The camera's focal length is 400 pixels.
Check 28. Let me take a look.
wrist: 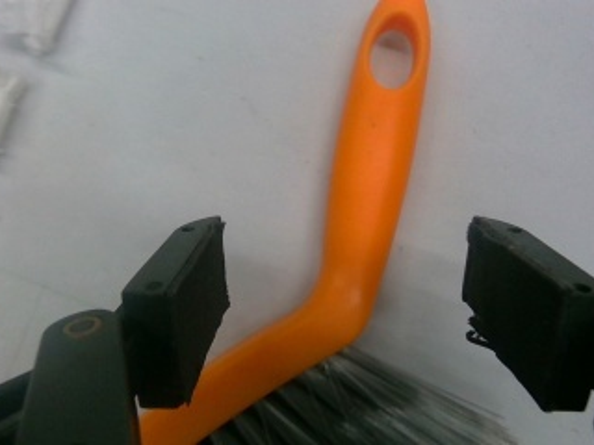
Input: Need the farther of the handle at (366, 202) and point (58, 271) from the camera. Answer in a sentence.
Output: Point (58, 271) is further.
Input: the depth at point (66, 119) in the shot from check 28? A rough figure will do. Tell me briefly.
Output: Depth: 148 mm.
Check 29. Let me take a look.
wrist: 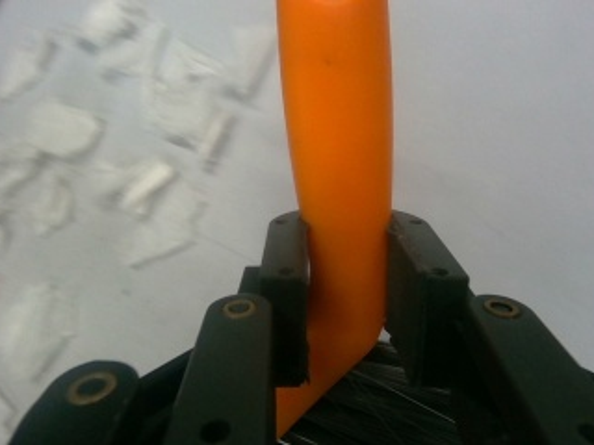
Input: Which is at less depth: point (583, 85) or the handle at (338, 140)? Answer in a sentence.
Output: I'd say the handle at (338, 140).
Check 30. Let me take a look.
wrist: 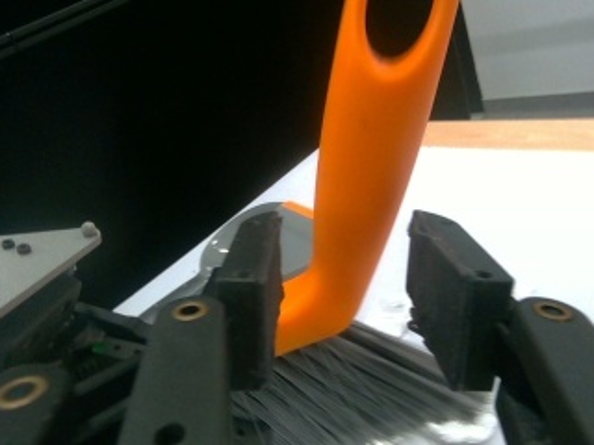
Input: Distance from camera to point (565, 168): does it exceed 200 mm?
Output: Yes
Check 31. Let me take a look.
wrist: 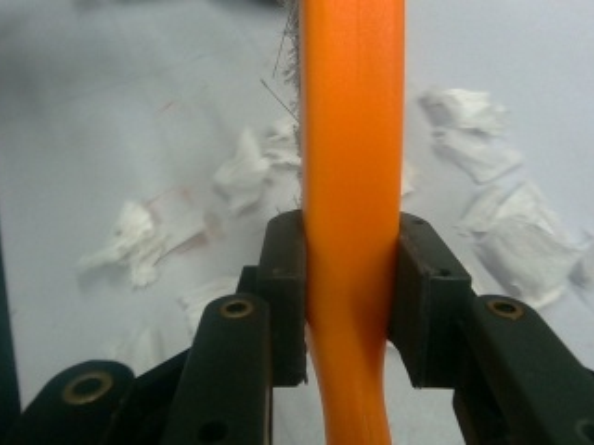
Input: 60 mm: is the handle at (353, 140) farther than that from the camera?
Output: Yes
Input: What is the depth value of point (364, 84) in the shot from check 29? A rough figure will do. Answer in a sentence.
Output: It's about 85 mm away.
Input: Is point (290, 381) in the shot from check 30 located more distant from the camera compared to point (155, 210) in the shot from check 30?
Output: No
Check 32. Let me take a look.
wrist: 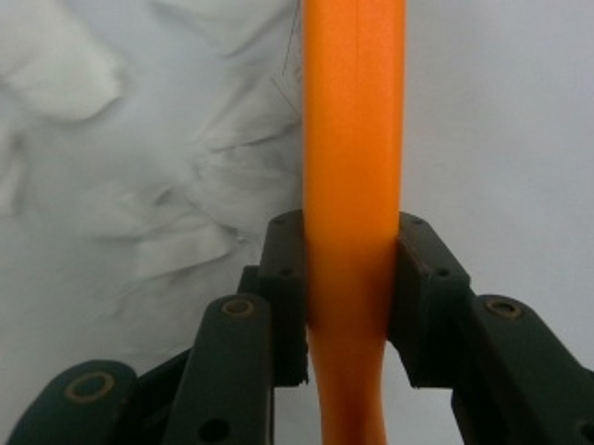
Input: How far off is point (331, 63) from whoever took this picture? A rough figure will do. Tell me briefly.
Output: 82 mm.
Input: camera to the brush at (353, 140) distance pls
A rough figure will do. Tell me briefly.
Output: About 85 mm from the camera.
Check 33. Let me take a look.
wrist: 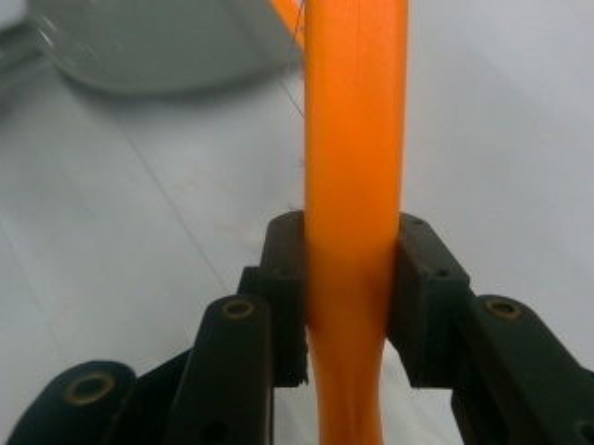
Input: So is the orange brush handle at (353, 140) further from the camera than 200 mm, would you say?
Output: No
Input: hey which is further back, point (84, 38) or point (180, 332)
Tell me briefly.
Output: Probably point (84, 38).
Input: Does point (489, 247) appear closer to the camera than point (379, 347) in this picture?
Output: No
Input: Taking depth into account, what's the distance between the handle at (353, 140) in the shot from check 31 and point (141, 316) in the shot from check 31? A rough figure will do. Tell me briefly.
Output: Estimated: 171 mm.
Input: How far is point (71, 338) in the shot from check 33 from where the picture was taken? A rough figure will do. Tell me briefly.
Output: Roughly 219 mm from the viewpoint.
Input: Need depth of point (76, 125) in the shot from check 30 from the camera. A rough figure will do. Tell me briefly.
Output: Roughly 764 mm.
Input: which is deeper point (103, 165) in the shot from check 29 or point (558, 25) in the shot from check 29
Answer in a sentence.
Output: My answer is point (103, 165) in the shot from check 29.
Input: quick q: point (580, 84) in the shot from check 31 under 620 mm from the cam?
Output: Yes
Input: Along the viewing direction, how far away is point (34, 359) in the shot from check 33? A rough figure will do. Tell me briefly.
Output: 219 mm, roughly.
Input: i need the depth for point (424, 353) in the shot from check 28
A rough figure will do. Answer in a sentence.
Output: The camera is 133 mm from point (424, 353) in the shot from check 28.
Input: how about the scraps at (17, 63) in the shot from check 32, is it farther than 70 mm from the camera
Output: Yes
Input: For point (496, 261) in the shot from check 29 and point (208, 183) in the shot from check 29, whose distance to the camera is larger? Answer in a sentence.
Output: The more distant is point (208, 183) in the shot from check 29.
